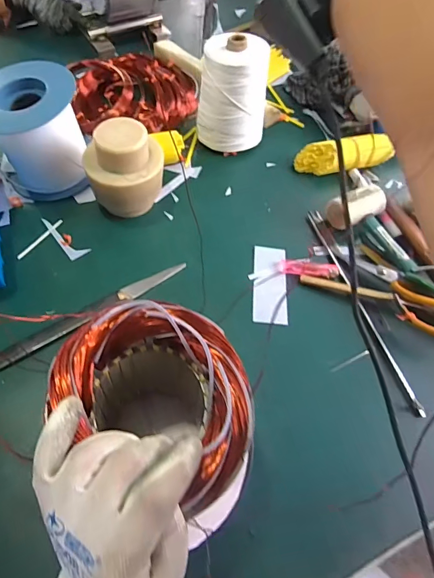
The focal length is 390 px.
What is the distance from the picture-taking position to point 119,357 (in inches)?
12.66

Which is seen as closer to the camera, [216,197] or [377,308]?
[377,308]

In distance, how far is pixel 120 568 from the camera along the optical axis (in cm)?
20.9

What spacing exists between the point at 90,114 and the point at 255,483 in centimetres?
68.4

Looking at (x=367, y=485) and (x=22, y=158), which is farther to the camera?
(x=22, y=158)

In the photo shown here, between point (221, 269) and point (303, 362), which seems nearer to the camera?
point (303, 362)

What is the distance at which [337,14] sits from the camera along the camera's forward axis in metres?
0.260

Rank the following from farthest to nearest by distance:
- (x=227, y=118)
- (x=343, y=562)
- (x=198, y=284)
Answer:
(x=227, y=118) → (x=198, y=284) → (x=343, y=562)

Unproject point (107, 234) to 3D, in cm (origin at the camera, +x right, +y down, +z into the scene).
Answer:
(-16.5, -8.3, 57.5)

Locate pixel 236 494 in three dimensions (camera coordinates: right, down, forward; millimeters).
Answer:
(18, 201, 407)

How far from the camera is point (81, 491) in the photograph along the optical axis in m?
0.227

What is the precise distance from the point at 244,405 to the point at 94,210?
430 millimetres

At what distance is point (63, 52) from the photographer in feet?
2.876

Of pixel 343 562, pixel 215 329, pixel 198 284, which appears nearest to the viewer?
pixel 215 329

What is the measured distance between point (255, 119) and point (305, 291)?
0.311m

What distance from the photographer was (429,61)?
22.5 centimetres

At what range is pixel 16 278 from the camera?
20.39 inches

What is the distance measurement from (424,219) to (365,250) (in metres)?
0.358

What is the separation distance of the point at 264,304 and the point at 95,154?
11.89 inches

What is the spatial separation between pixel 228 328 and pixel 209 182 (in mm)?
265

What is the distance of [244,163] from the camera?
0.680 metres

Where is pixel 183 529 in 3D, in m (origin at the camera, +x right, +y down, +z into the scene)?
(-0.020, 0.135, 0.232)

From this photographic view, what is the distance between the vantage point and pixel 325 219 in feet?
2.035
